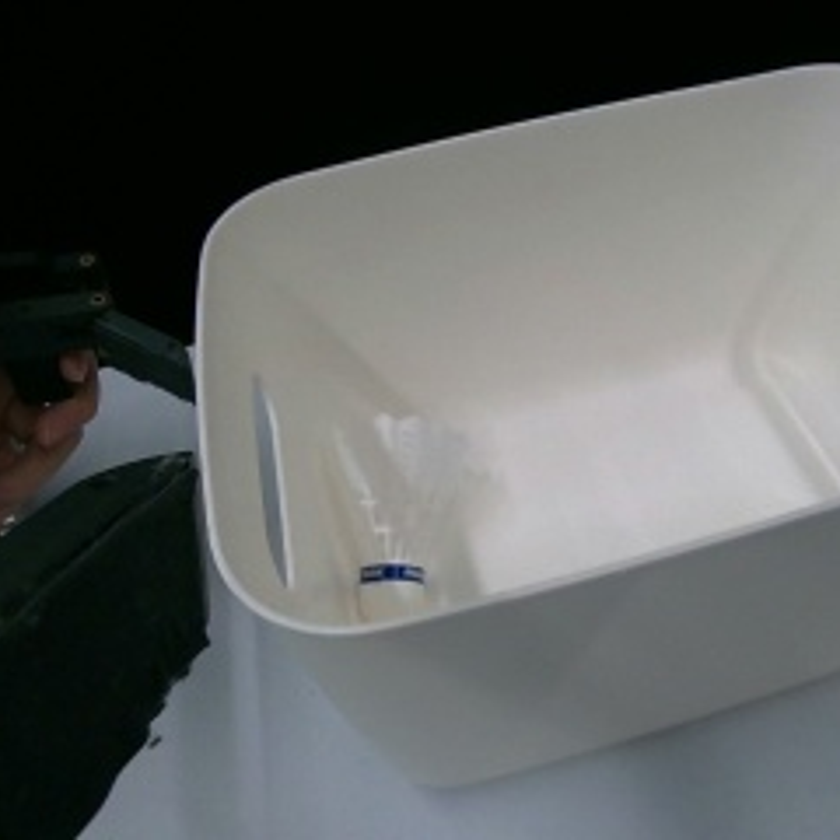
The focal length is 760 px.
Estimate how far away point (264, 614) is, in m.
0.16
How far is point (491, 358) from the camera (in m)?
0.34
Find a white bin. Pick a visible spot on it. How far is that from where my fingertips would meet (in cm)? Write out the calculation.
Where the fingertips would meet: at (559, 464), depth ≈ 11.2 cm
White bin: at (610, 285), depth ≈ 33.8 cm
Ahead = object depth - fingertip depth = 33.8 - 11.2 = 22.6 cm
Right of the fingertips ≈ 4.1 cm
Down from the fingertips ≈ -6.6 cm
Straight-line distance = √(ahead² + right² + down²) = √(22.6² + 4.1² + (-6.6)²) = 23.9 cm
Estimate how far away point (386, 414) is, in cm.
34.3
